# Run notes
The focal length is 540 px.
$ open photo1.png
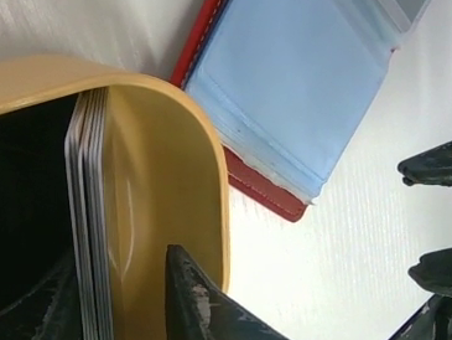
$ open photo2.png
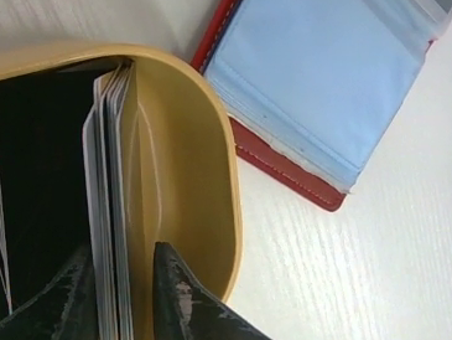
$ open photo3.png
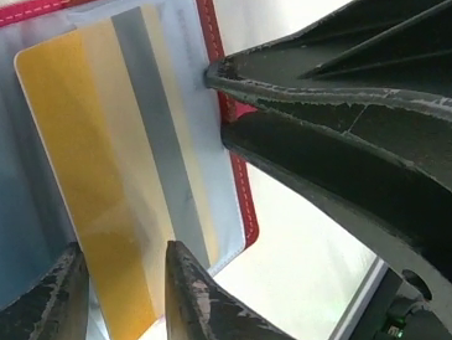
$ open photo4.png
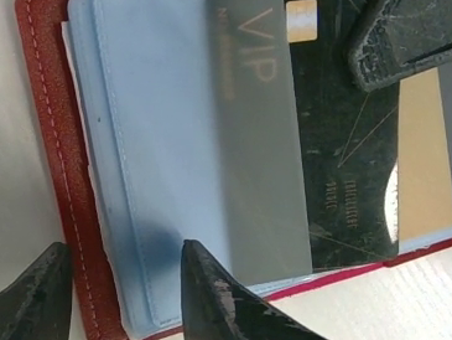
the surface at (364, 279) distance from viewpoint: 19 centimetres
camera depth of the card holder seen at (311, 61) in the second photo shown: 21 centimetres
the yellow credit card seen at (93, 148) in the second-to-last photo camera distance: 13 centimetres
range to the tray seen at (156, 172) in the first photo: 16 centimetres
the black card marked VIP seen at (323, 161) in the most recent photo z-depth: 16 centimetres
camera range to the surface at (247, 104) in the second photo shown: 20 centimetres
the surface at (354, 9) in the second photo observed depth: 22 centimetres
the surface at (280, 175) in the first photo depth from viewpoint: 21 centimetres
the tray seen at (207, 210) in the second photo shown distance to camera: 17 centimetres
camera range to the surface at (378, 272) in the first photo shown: 31 centimetres
